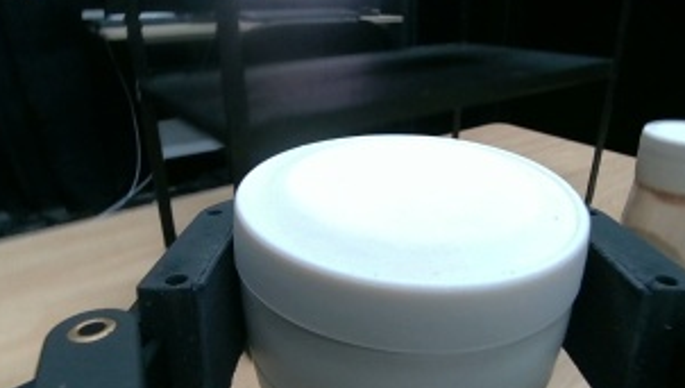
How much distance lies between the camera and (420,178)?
0.290ft

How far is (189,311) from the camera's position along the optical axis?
0.234ft

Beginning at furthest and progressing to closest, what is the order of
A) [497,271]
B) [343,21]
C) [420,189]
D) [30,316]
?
[343,21], [30,316], [420,189], [497,271]

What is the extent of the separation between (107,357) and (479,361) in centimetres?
4.8

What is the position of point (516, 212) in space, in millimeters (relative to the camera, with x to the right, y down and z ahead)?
(27, 3, 77)

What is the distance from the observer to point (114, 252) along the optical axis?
0.541 metres

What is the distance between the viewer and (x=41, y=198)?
1893 millimetres

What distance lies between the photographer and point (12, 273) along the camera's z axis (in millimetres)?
504

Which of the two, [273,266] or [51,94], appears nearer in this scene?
[273,266]

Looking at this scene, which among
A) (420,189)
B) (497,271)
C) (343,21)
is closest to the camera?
(497,271)

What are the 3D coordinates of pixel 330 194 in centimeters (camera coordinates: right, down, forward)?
(-0.2, 0.0, 8.3)

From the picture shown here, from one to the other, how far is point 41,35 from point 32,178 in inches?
20.60

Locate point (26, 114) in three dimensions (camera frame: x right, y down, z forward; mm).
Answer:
(-1146, -287, 1792)

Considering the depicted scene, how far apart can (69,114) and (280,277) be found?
2064 mm

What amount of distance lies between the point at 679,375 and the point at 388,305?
0.045m

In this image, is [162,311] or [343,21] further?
[343,21]

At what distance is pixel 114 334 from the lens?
2.66 inches

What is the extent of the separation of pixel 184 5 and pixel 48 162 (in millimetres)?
782

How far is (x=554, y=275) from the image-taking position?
65 mm

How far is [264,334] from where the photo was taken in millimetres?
74

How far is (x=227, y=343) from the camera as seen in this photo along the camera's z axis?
0.272ft

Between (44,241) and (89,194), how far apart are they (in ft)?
5.081
